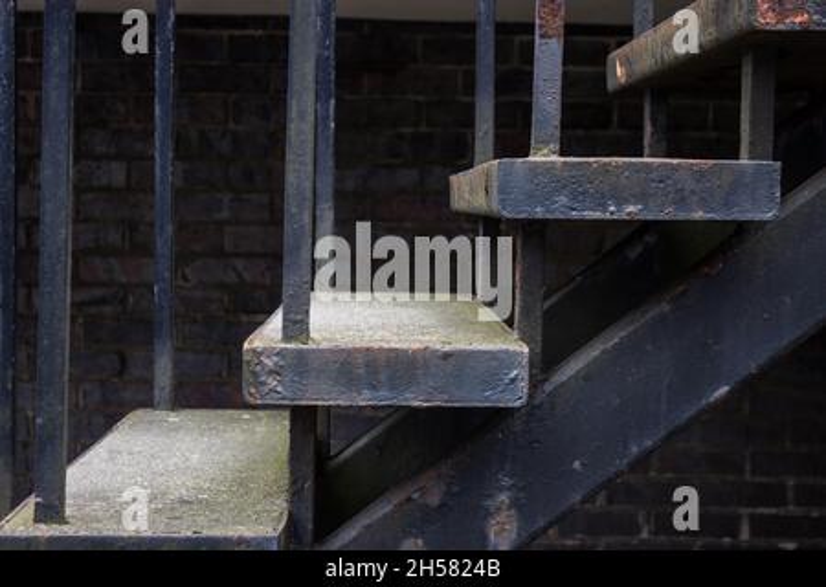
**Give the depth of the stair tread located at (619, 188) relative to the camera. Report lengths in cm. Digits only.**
176.2

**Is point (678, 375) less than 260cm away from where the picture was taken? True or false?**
true

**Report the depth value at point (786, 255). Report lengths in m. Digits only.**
1.880

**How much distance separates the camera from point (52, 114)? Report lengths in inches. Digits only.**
67.8

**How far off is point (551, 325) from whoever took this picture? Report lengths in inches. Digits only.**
89.9

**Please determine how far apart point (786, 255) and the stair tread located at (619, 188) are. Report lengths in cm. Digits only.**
22.6

